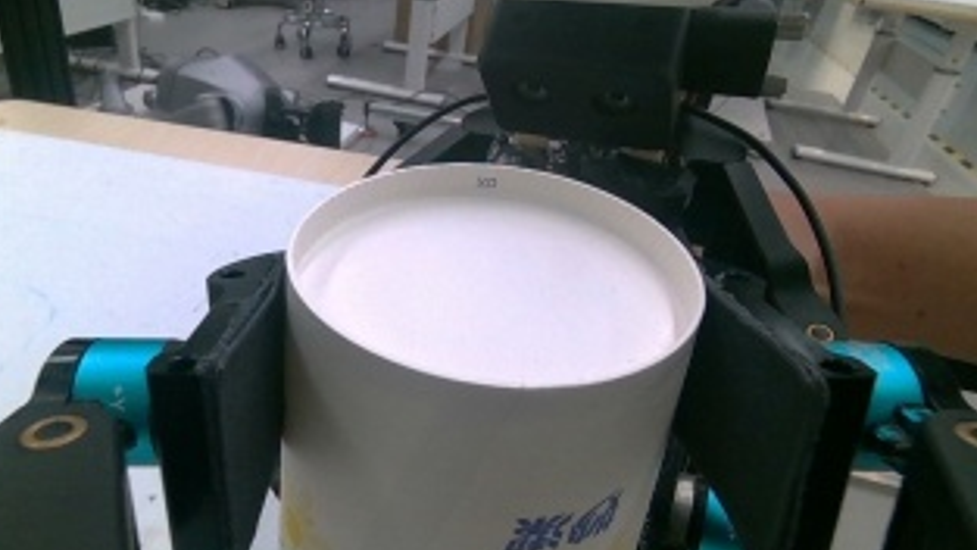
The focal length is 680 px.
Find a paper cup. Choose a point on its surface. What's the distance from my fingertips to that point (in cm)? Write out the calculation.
Where the fingertips would meet: at (473, 341), depth ≈ 11.4 cm
Paper cup: at (494, 298), depth ≈ 9.0 cm
Ahead = object depth - fingertip depth = 9.0 - 11.4 = -2.4 cm
Right of the fingertips ≈ 0.1 cm
Down from the fingertips ≈ -0.7 cm
Total distance = sqrt(ahead^2 + right^2 + down^2) = sqrt((-2.4)^2 + 0.1^2 + (-0.7)^2) = 2.5 cm
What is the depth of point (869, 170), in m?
2.697
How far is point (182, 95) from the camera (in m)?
1.931
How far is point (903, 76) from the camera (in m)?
3.043
